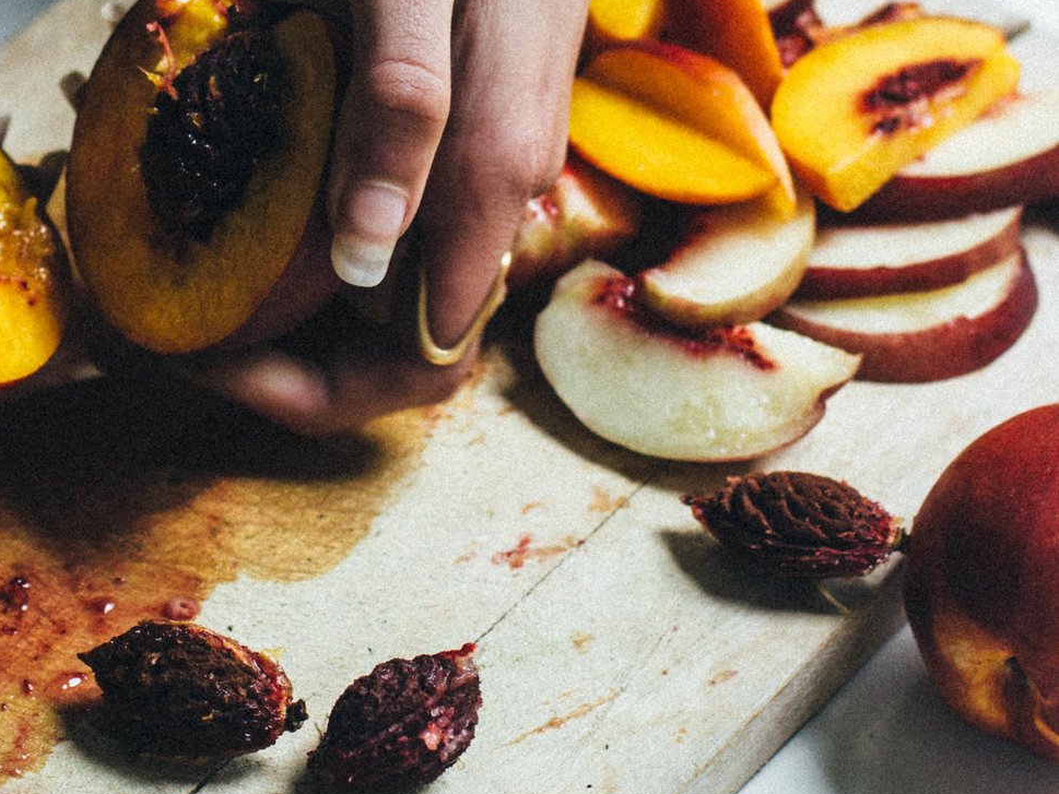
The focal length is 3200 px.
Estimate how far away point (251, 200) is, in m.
0.572
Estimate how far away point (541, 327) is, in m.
0.606
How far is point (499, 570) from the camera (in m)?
0.570
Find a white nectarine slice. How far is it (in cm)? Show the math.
Location: (679, 374)
Opposite edges: (537, 336), (821, 411)
Size in the image = √((821 - 537)² + (411 - 336)²) = 294 px
True size ≈ 5.5 cm
Depth = focal length × true size / size in the image = 3200 × 5.5 / 294 = 59.9 cm
